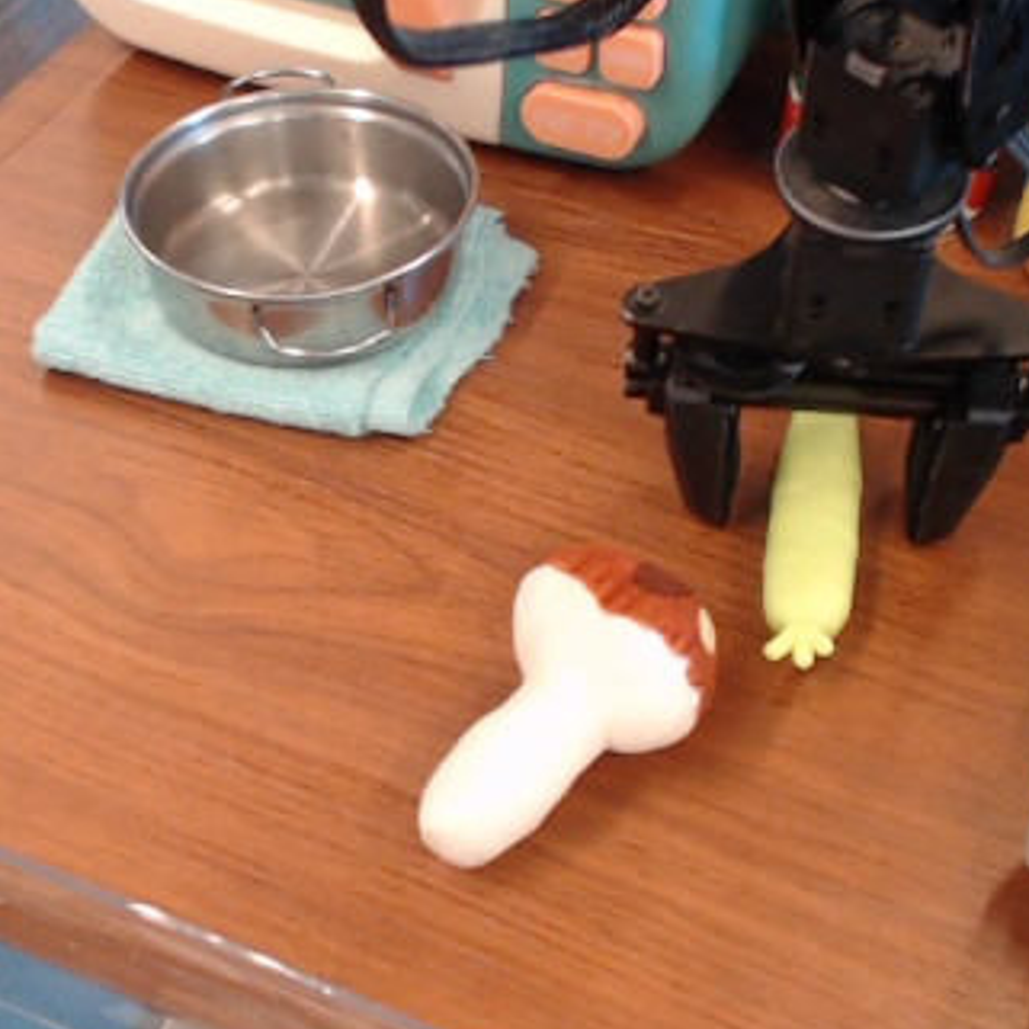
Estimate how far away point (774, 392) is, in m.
0.463
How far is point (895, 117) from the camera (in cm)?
38.0
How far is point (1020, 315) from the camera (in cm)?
44.4
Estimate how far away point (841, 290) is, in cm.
42.4
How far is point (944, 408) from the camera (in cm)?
45.9
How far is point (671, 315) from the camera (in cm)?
44.8
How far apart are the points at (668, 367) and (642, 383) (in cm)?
0.8
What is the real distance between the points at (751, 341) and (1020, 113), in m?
0.079
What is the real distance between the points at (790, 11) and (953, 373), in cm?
10.9
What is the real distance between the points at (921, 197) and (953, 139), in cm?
1.3
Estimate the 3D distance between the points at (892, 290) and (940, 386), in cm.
4.3
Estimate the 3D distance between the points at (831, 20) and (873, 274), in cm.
5.8
